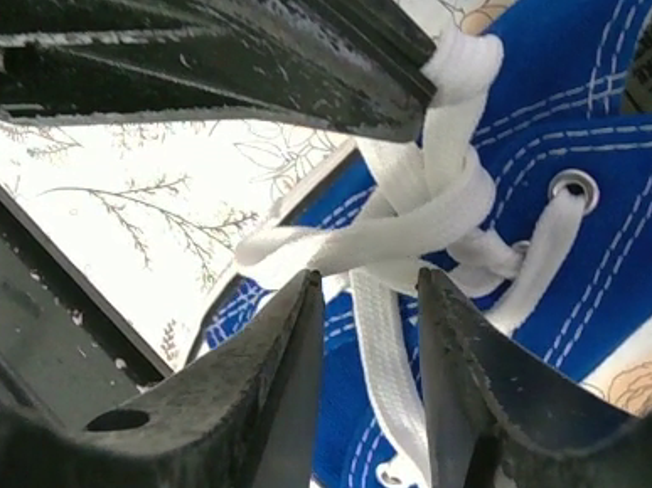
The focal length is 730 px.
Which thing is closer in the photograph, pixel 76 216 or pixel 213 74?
pixel 213 74

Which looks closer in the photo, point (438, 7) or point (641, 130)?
point (641, 130)

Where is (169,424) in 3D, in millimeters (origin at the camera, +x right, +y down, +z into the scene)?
(-15, 18, 75)

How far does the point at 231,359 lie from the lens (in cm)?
9.9

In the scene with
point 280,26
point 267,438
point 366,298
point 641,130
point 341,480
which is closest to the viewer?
point 267,438

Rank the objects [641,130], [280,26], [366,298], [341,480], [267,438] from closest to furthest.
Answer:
1. [267,438]
2. [280,26]
3. [641,130]
4. [366,298]
5. [341,480]

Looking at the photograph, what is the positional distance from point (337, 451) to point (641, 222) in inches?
3.67

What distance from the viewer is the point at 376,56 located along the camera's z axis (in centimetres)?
11.1

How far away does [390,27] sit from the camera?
112mm

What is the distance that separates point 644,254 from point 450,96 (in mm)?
51

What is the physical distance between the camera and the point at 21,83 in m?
0.130

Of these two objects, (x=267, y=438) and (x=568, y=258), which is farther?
(x=568, y=258)

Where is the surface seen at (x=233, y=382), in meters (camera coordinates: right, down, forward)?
(-0.011, 0.017, 0.090)

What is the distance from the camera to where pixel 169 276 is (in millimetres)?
250

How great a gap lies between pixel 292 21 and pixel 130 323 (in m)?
0.183

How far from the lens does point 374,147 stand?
144 millimetres

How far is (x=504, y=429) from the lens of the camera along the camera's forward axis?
0.233 ft

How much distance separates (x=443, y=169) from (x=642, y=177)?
37 millimetres

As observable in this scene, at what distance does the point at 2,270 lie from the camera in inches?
10.97

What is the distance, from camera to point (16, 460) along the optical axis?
3.5cm

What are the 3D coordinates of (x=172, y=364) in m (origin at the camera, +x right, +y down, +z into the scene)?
(-0.052, 0.041, 0.257)

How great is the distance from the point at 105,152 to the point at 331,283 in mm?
118

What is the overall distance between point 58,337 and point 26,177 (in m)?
0.059
